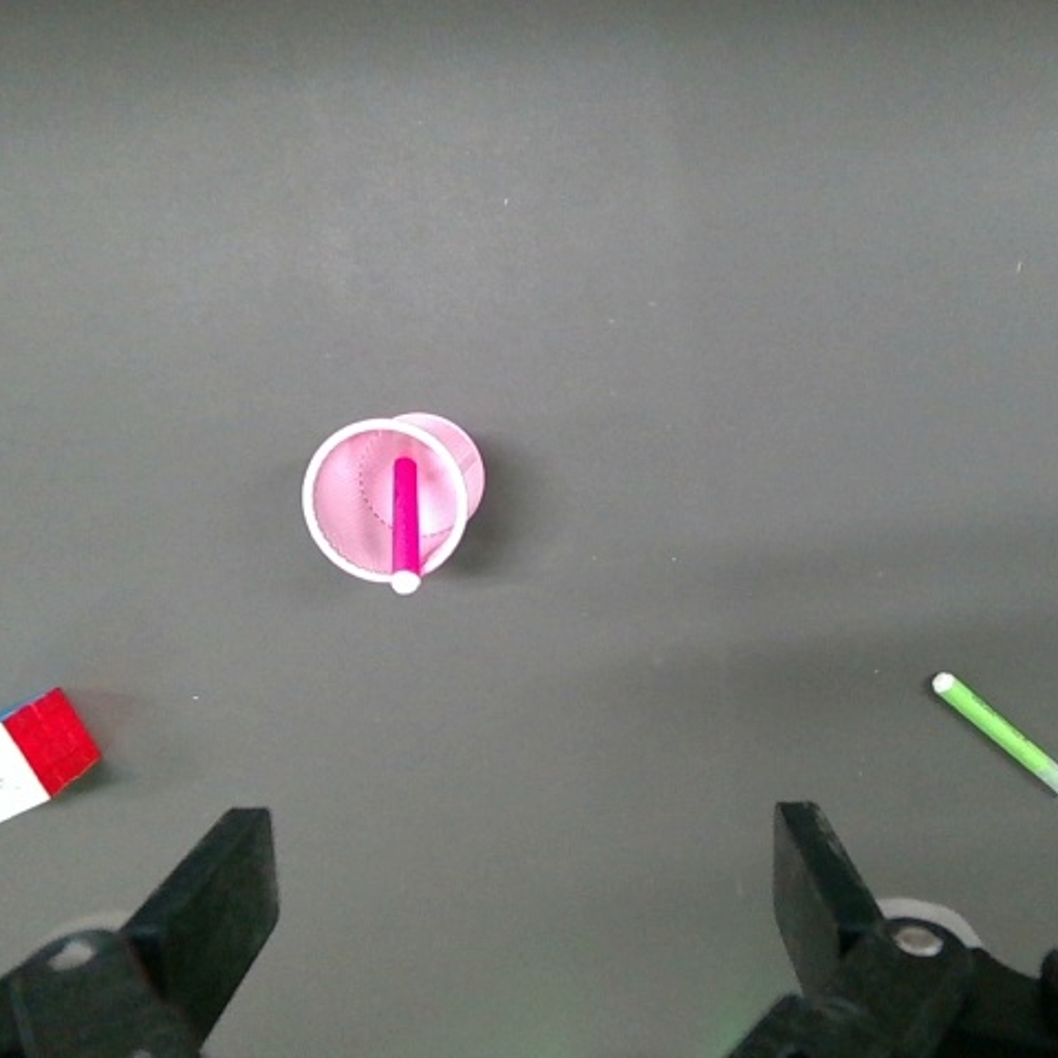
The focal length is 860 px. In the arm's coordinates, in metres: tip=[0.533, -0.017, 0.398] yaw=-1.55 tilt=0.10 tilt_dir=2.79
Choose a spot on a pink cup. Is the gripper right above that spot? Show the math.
Pink cup: at (347, 494)
Where the gripper would land: (588, 522)
Error right in the image: about -0.143 m
Error up in the image: about 0.027 m
Image right, in the arm's axes = (cos(yaw), sin(yaw)) = (cos(-1.55), sin(-1.55)) = (0.021, -1.000)
Image up, in the arm's axes = (-sin(yaw), cos(yaw)) = (1.000, 0.021)
Move = error right * image right + error up * image up = -0.143 * (0.021, -1.000) + 0.027 * (1.000, 0.021) = (0.024, 0.144) m
New position = tip + move = (0.533, -0.017) + (0.024, 0.144) = (0.557, 0.127) m
Distance to move = sqrt(0.024^2 + 0.144^2) = 0.146 m
Lined up (within 0.02 m)? 0.146 >= 0.02, so no
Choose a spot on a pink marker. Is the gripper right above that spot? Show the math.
Pink marker: at (406, 578)
Where the gripper would land: (588, 522)
Error right in the image: about -0.093 m
Error up in the image: about -0.010 m
Image right, in the arm's axes = (cos(yaw), sin(yaw)) = (cos(-1.55), sin(-1.55)) = (0.021, -1.000)
Image up, in the arm's axes = (-sin(yaw), cos(yaw)) = (1.000, 0.021)
Move = error right * image right + error up * image up = -0.093 * (0.021, -1.000) + (-0.010) * (1.000, 0.021) = (-0.012, 0.093) m
New position = tip + move = (0.533, -0.017) + (-0.012, 0.093) = (0.521, 0.076) m
Distance to move = sqrt((-0.012)^2 + 0.093^2) = 0.094 m
Lined up (within 0.02 m)? 0.094 >= 0.02, so no
